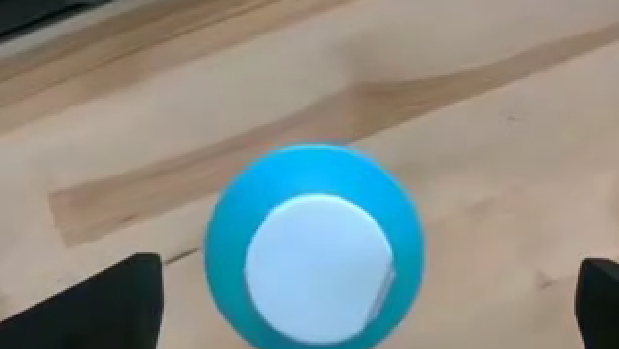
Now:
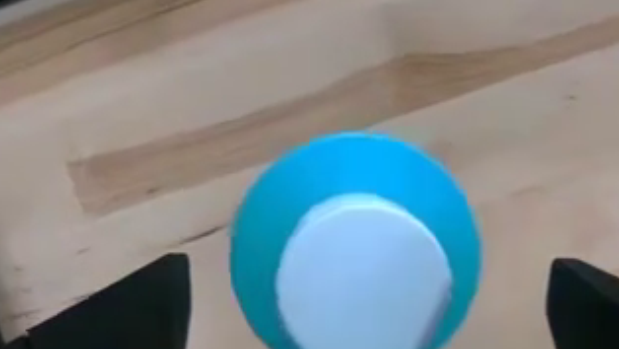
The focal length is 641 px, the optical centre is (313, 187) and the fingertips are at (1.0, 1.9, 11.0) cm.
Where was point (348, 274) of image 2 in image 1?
[308, 259]
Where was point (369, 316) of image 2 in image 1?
[327, 293]
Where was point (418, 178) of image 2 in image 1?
[368, 179]
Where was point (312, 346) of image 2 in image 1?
[276, 318]
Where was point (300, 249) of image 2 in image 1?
[266, 240]
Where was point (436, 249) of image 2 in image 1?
[379, 234]
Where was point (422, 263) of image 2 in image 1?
[369, 251]
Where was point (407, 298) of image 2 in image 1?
[356, 276]
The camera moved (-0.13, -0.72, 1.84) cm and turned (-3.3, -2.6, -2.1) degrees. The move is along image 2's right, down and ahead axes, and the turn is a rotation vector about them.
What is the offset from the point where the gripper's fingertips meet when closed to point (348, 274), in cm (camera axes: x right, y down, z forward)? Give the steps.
Match in image 1: (308, 259)
Lens distortion: small
With the camera's turn undone = (308, 259) rotated by (3.3, 2.6, 2.1) degrees = (335, 222)
Parallax in y = 222 - 274 = -52 px
Pixels from centre = 222 - 187 = 35 px
Depth = (focal length * move down - pixels from centre * move ahead) / parallax = (641 * (-0.72) - 35 * 1.84) / (-52) = (-461.52 - 64.4) / (-52) = -525.92 / (-52) = 10.1 cm
Right of the camera = (x - centre x) * depth / focal length = (348 - 313) * 10.1 / 641 = 0.6 cm
Down from the camera = (y - centre y) * depth / focal length = (274 - 187) * 10.1 / 641 = 1.4 cm
Offset = (right, down, depth) - fingertips = (0.6, 1.4, 10.1) - (1.0, 1.9, 11.0) = (-0.4, -0.5, -0.9) cm
Between the fingers? yes
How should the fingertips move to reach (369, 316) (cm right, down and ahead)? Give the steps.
Match in image 1: (327, 293)
Lens distortion: small
With the camera's turn undone = (327, 293) rotated by (3.3, 2.6, 2.1) degrees = (353, 257)
Parallax in y = 257 - 316 = -59 px
Pixels from centre = 257 - 187 = 70 px
Depth = (focal length * move down - pixels from centre * move ahead) / parallax = (641 * (-0.72) - 70 * 1.84) / (-59) = (-461.52 - 128.8) / (-59) = -590.32 / (-59) = 10.0 cm
Right of the camera = (x - centre x) * depth / focal length = (369 - 313) * 10.0 / 641 = 0.9 cm
Down from the camera = (y - centre y) * depth / focal length = (316 - 187) * 10.0 / 641 = 2.0 cm
Offset = (right, down, depth) - fingertips = (0.9, 2.0, 10.0) - (1.0, 1.9, 11.0) = (-0.1, 0.1, -1.0) cm
Between the fingers? yes
